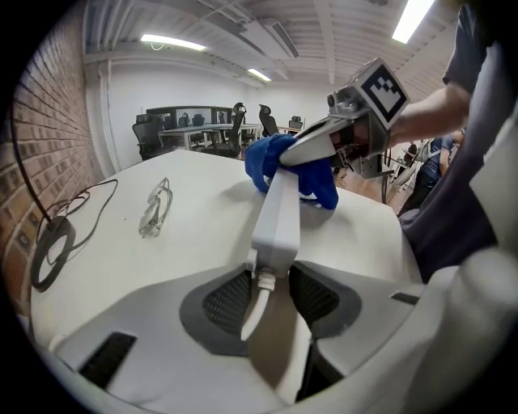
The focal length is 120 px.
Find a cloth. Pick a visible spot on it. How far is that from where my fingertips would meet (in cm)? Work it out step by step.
Where the fingertips would meet: pixel (277, 256), depth ≈ 11.0 cm
Cloth: pixel (299, 169), depth ≈ 17.1 cm
Forward = object depth - fingertip depth = 17.1 - 11.0 = 6.1 cm
Right of the fingertips ≈ 3.5 cm
Down from the fingertips ≈ -10.0 cm
Distance = sqrt(forward^2 + right^2 + down^2) = sqrt(6.1^2 + 3.5^2 + (-10.0)^2) = 12.2 cm
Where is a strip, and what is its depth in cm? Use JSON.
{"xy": [277, 213], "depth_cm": 10.2}
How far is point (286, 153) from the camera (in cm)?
15.7
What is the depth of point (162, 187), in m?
0.201
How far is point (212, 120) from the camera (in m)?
3.483
